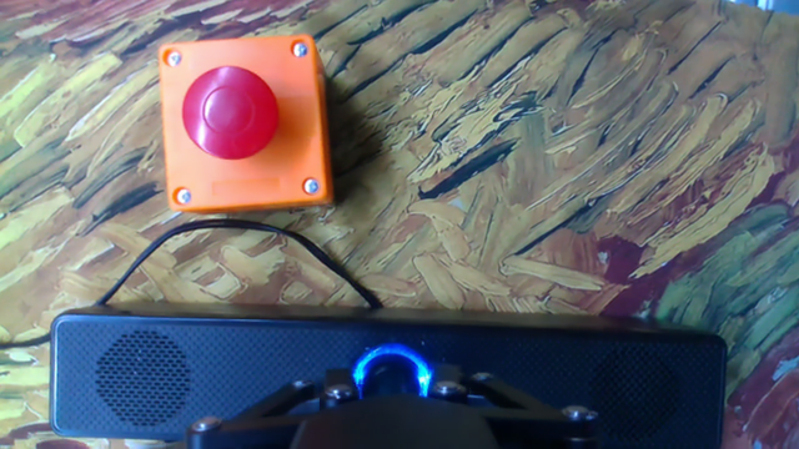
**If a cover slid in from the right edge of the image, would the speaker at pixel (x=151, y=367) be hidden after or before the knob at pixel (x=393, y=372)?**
after

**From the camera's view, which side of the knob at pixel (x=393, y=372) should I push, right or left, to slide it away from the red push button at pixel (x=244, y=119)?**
left

